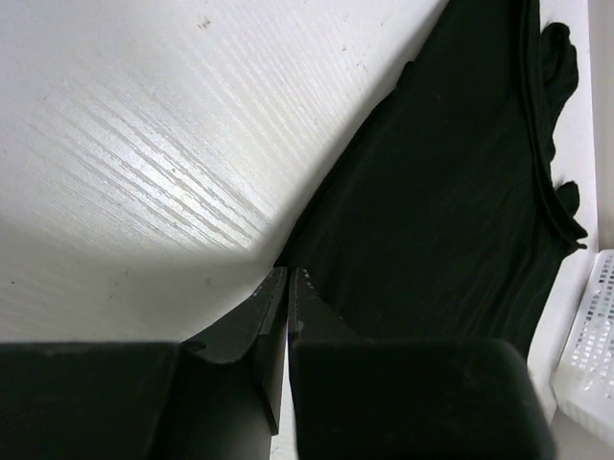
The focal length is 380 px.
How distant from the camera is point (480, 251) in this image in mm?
290

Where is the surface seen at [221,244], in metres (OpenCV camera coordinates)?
(-0.030, 0.004, 0.140)

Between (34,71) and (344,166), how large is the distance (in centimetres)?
12.2

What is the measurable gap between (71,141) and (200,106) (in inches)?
1.61

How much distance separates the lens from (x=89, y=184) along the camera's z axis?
0.107 meters

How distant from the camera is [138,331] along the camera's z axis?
0.125 m

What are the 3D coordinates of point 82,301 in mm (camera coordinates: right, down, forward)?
(-65, 20, 111)

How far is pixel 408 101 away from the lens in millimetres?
199

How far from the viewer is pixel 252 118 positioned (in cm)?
13.9

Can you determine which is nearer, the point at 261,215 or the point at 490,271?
the point at 261,215

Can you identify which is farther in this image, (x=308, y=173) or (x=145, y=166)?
(x=308, y=173)

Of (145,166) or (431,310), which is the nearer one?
(145,166)

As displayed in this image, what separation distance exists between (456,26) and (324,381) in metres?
0.246

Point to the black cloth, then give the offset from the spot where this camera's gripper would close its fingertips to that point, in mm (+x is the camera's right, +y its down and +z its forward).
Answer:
[451, 192], offset (104, -45, 96)

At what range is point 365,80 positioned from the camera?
0.578ft

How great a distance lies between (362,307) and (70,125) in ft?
0.506

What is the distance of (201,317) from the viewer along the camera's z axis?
0.462ft

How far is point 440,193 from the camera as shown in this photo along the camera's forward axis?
0.236m
